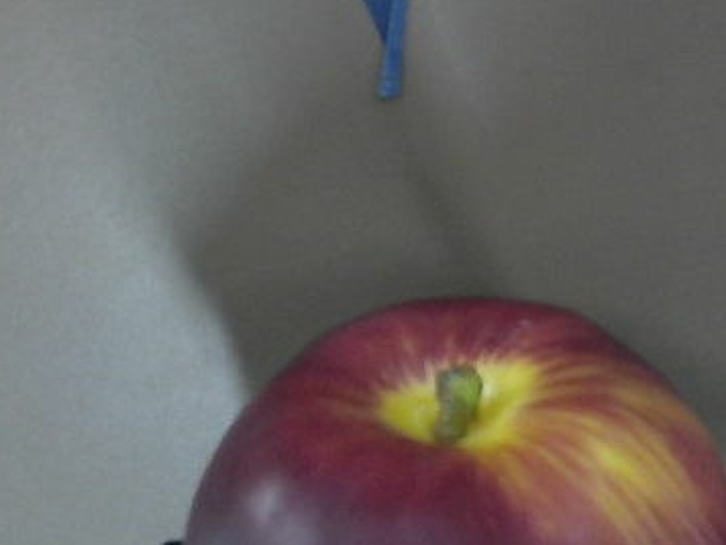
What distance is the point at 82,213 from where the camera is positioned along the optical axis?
0.159 metres

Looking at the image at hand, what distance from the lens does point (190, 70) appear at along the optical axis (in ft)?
0.483

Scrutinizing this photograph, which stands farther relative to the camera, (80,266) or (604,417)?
(80,266)

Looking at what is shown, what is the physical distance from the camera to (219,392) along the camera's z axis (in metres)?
0.171

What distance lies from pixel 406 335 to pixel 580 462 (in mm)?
32

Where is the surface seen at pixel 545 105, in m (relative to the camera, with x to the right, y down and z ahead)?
(0.028, -0.026, 0.145)

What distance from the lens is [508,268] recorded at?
0.156 m

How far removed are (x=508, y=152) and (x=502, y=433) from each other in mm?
48

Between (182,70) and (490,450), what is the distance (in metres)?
0.075

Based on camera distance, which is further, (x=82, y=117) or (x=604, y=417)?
(x=82, y=117)

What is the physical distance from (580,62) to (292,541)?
81mm

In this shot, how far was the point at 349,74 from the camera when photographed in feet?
0.477

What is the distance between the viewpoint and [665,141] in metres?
0.146

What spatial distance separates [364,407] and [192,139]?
54 millimetres

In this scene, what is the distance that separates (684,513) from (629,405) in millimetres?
15

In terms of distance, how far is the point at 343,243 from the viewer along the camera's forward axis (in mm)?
157

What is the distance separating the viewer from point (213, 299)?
163mm

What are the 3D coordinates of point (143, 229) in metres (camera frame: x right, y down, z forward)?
(-0.037, -0.007, 0.159)

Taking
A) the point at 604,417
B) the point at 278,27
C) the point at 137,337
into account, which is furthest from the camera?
the point at 137,337

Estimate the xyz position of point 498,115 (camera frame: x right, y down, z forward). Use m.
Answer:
(0.021, -0.024, 0.146)

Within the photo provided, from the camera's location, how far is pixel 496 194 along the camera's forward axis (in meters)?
0.151

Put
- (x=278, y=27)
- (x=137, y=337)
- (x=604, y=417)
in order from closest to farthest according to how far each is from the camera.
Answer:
(x=604, y=417) < (x=278, y=27) < (x=137, y=337)

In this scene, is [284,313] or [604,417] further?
[284,313]
